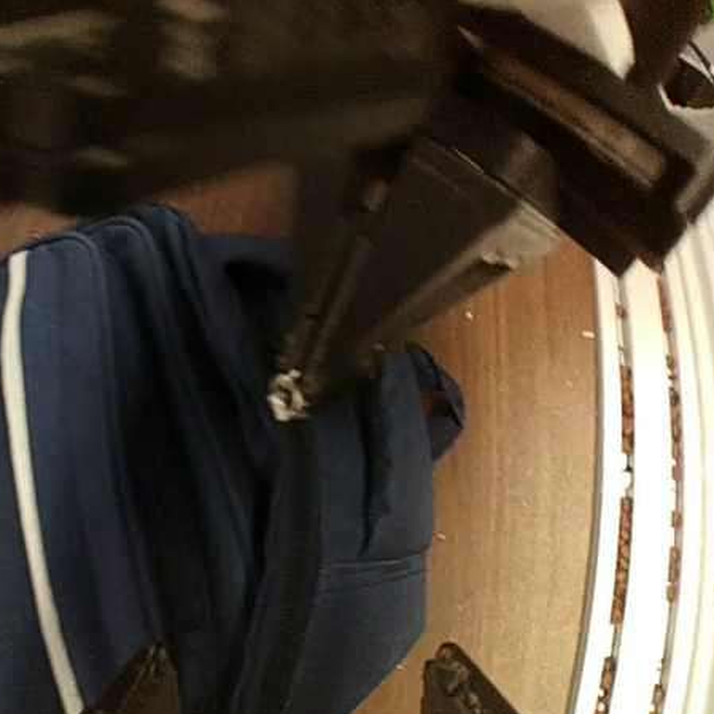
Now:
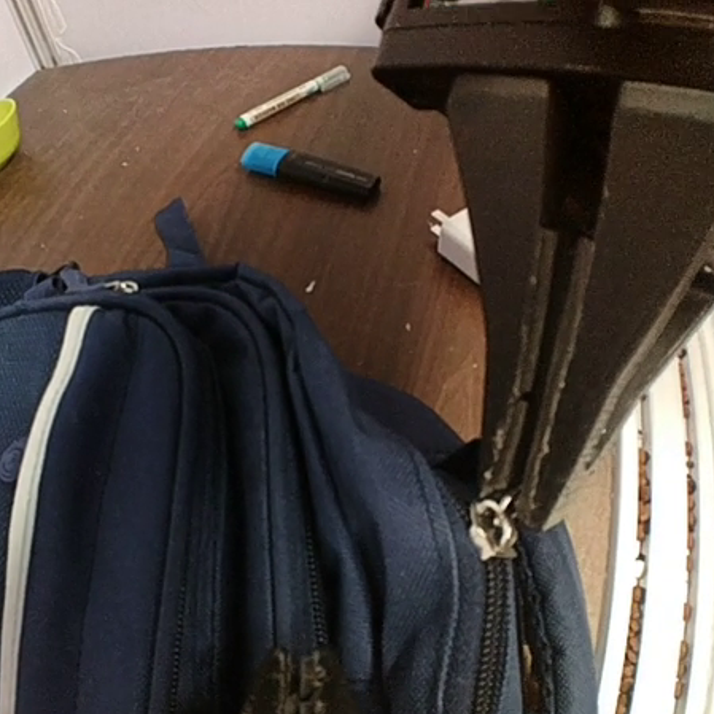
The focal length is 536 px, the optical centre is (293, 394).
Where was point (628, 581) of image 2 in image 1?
[616, 492]
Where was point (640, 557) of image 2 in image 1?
[627, 469]
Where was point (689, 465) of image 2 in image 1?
[671, 377]
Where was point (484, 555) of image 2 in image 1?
moved
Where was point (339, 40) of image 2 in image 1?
out of view
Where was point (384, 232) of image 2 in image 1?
hidden
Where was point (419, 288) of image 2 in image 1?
hidden
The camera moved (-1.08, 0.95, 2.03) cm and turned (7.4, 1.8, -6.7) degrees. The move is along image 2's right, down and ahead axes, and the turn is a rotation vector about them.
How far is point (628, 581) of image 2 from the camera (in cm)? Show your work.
In image 1: (616, 492)
Lens distortion: too large to triangulate
Depth ≈ 20.3 cm
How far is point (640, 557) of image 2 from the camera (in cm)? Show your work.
In image 1: (627, 469)
Lens distortion: too large to triangulate
Depth ≈ 20.8 cm
